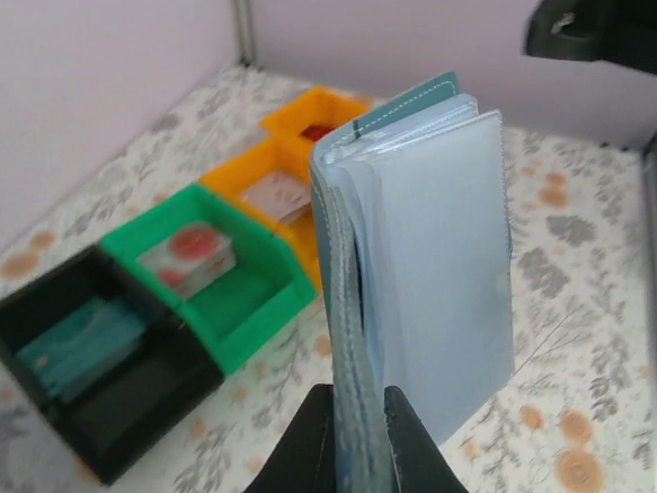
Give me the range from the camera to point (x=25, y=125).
It's about 0.559 meters away.
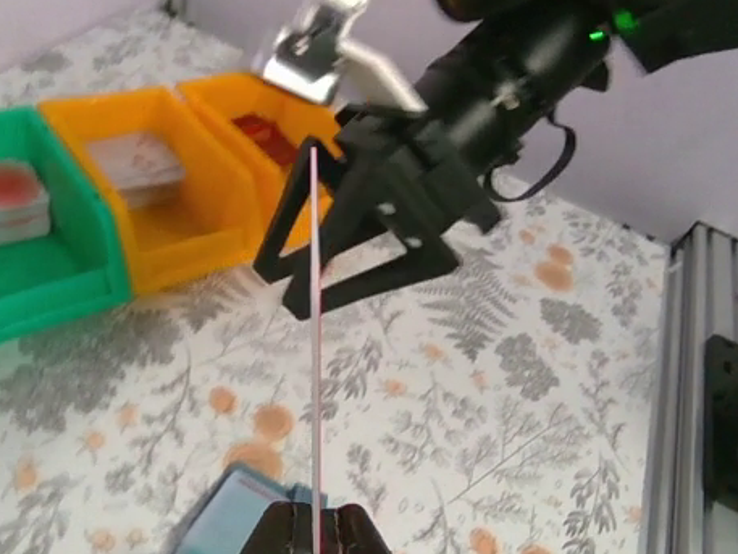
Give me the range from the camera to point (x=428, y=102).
It's about 0.332 meters away.
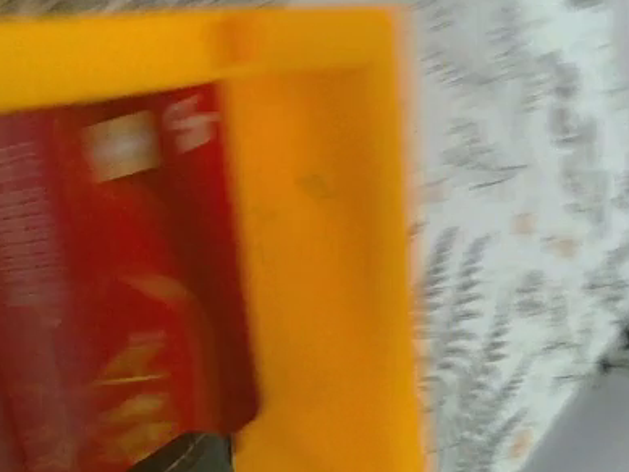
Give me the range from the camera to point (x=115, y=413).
It's about 0.156 meters away.
